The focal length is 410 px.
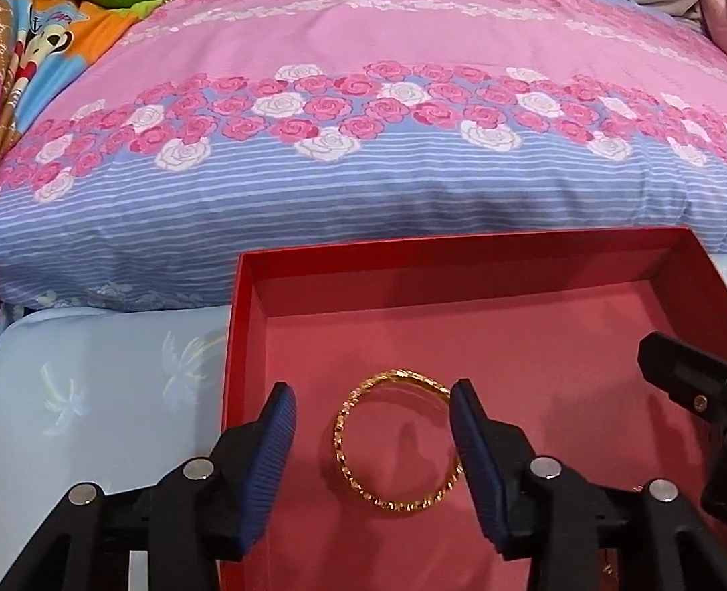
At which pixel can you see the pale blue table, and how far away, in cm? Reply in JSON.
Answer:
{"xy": [89, 397], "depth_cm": 18.0}

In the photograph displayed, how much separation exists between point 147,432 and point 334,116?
0.22 meters

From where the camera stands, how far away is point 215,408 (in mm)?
180

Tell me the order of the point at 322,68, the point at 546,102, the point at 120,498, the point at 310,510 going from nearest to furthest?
the point at 120,498 < the point at 310,510 < the point at 546,102 < the point at 322,68

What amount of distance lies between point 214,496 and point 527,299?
0.601ft

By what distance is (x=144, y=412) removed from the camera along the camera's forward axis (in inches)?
6.96

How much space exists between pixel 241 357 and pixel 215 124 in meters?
0.17

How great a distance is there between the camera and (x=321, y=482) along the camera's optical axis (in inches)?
6.26

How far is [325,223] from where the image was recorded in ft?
0.73

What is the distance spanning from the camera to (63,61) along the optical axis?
318 millimetres

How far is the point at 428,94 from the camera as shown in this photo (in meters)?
0.27

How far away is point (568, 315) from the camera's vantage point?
0.663 feet

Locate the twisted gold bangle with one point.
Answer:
(404, 507)

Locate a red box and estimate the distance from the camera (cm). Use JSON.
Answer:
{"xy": [464, 276], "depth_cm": 19.3}

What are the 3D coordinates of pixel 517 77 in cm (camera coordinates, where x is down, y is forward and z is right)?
(-18.5, 29.9, 13.2)

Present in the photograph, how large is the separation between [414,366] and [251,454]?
11.3cm

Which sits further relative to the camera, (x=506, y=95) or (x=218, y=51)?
(x=218, y=51)

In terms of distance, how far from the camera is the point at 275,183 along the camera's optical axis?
0.714ft

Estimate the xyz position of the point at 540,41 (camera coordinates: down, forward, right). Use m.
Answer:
(-0.280, 0.363, 0.196)

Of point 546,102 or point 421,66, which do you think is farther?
point 421,66
